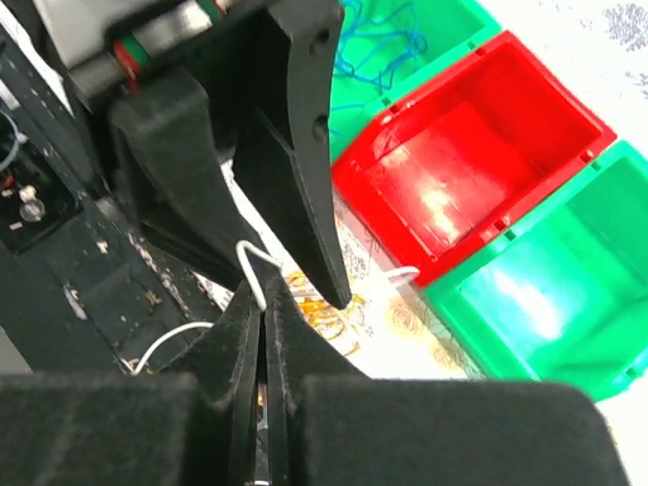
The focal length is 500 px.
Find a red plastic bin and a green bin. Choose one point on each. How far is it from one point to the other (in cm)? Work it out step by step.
Red plastic bin: pixel (452, 163), depth ≈ 44.2 cm
Green bin: pixel (565, 300), depth ≈ 40.4 cm
Difference across the image ≈ 14.1 cm
Depth difference = 44.2 − 40.4 = 3.8 cm
Total distance = √(difference across the image² + depth difference²) = √(14.1² + 3.8²) = 14.6 cm
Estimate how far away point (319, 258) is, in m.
0.19
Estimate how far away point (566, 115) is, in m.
0.38
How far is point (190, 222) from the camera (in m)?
0.15
